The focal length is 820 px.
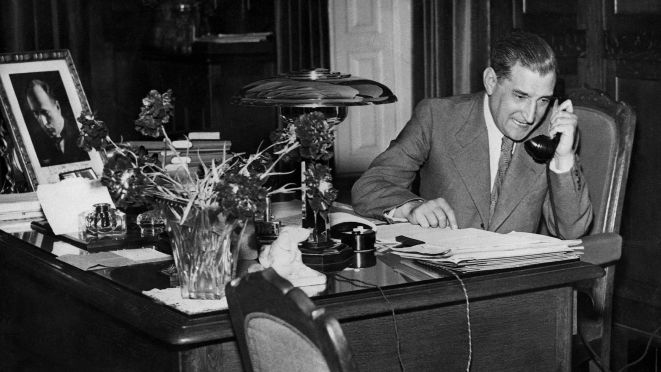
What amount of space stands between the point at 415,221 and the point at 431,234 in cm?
21

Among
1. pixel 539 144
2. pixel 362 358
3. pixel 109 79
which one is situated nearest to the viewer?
pixel 362 358

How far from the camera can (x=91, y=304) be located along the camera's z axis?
1930 mm

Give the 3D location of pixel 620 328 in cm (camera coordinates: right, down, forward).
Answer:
(138, 68, 391)

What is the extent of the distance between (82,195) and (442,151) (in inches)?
46.4

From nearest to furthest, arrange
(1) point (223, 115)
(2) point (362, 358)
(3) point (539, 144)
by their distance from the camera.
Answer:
(2) point (362, 358)
(3) point (539, 144)
(1) point (223, 115)

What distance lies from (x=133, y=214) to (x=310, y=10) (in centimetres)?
348

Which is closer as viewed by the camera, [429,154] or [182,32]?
[429,154]

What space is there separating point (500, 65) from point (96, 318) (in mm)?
1431

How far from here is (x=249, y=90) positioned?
2227mm

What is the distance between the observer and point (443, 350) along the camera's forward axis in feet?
5.94

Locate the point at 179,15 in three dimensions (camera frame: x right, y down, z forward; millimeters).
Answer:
(-1196, -1349, 6484)

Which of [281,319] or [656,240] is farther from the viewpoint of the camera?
[656,240]

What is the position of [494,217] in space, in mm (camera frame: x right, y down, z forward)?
(532, 101, 2672)

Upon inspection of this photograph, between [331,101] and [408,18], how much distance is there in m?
3.17

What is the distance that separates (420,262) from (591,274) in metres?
0.40

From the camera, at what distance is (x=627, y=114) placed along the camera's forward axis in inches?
105

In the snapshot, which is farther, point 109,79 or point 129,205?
point 109,79

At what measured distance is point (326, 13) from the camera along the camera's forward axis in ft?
19.0

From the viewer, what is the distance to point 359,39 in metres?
5.55

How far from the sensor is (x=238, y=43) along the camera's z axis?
22.2 ft

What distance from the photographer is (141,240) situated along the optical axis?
2.30 m

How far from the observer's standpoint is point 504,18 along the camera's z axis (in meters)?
4.32
